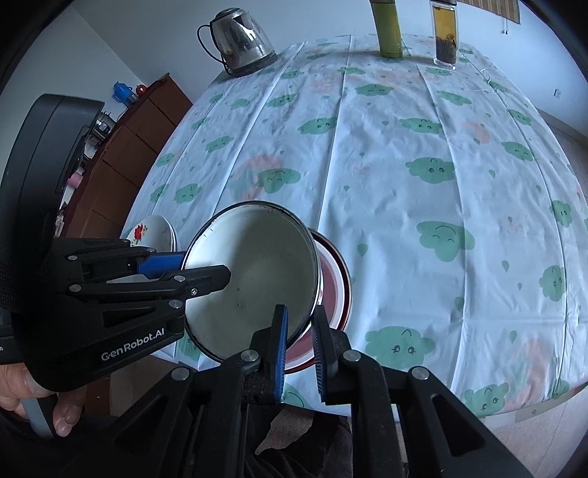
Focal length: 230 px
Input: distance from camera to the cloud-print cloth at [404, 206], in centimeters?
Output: 23.1 centimeters
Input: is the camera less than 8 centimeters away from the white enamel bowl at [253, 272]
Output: No
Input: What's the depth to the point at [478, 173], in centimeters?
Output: 21.0 centimeters
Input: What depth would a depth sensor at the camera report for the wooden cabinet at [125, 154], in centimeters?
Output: 142.3 centimeters
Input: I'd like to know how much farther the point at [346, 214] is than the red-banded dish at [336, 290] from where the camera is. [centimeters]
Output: 9.5 centimeters
